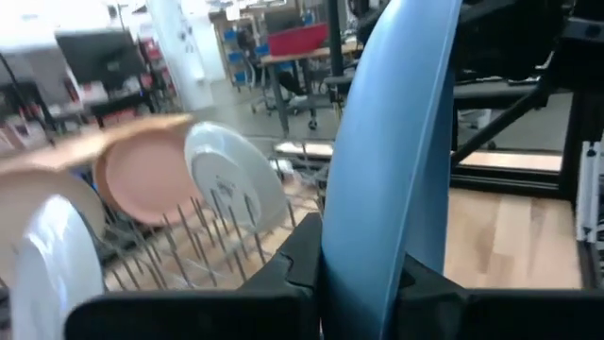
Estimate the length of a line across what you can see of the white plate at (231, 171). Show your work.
Physical size: about 19.0 cm
Edges: (200, 123), (267, 228)
Size in the image = sqrt((267 - 200)^2 + (228 - 123)^2) = 125 px
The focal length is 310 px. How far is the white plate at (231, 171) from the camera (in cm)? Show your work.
Distance = focal length * physical size / size in the image = 310 * 19.0 / 125 = 47.1 cm
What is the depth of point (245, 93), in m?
5.62
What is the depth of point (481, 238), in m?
0.47
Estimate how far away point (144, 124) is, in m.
2.25
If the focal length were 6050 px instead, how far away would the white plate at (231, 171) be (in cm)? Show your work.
Distance = focal length * physical size / size in the image = 6050 * 19.0 / 125 = 919.6 cm
